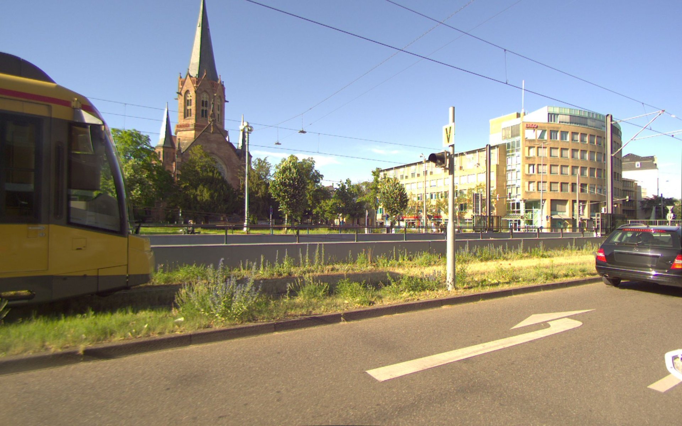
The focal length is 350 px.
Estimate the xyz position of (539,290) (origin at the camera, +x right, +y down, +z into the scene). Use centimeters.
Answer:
(415, 154, 742)

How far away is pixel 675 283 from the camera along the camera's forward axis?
686 centimetres

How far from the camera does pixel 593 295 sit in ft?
23.0

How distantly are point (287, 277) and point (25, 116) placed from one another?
5.05 meters

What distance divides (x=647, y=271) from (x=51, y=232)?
10.4m

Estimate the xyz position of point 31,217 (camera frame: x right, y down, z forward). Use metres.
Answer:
(-3.98, 0.03, 4.46)

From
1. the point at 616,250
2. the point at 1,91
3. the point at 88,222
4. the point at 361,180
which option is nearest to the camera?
the point at 1,91

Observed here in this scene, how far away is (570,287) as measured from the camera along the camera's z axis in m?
7.81

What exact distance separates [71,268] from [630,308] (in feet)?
28.8

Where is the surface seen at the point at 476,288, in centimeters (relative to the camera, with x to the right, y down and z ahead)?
(263, 138, 692)

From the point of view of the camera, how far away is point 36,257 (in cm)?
443

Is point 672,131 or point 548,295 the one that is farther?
point 672,131

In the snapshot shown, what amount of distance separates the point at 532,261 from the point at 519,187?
69.3 meters

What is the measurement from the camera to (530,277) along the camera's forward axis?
8.15 meters

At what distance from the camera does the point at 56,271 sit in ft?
15.0

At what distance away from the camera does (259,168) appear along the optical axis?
71.4 meters

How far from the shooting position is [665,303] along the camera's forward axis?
652 centimetres

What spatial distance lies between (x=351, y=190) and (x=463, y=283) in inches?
2713

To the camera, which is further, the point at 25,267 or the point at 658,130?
the point at 658,130

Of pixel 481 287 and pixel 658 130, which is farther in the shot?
pixel 658 130

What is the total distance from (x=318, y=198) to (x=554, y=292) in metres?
68.6

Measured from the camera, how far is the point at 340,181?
251ft

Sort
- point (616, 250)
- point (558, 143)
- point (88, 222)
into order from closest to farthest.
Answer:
1. point (88, 222)
2. point (616, 250)
3. point (558, 143)
